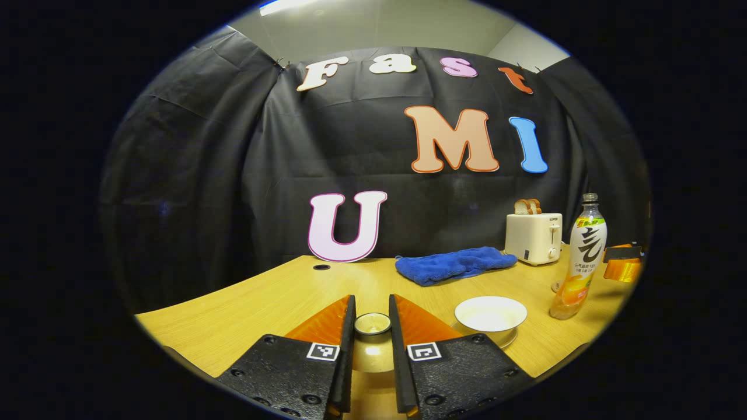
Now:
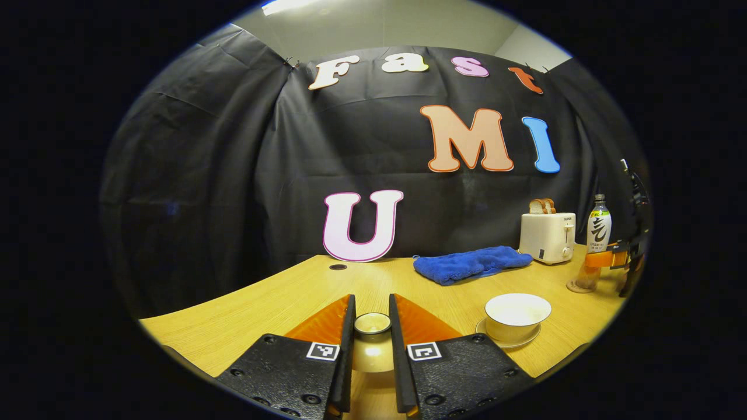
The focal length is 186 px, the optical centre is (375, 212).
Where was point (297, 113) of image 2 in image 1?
[284, 114]
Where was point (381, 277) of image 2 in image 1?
[364, 277]
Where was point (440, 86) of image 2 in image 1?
[426, 86]
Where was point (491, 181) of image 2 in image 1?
[476, 182]
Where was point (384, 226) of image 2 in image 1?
[367, 227]
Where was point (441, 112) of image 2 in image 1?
[426, 112]
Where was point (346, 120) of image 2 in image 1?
[332, 121]
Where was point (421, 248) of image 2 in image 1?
[406, 249]
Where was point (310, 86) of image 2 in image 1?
[298, 88]
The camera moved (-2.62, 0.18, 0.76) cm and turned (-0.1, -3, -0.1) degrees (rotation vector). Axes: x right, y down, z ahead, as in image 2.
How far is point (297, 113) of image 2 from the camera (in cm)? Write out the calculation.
In image 1: (284, 114)
Lens distortion: too large to triangulate
Depth ≈ 80.8 cm
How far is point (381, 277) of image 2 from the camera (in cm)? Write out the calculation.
In image 1: (364, 277)
Lens distortion: too large to triangulate
Depth ≈ 48.6 cm
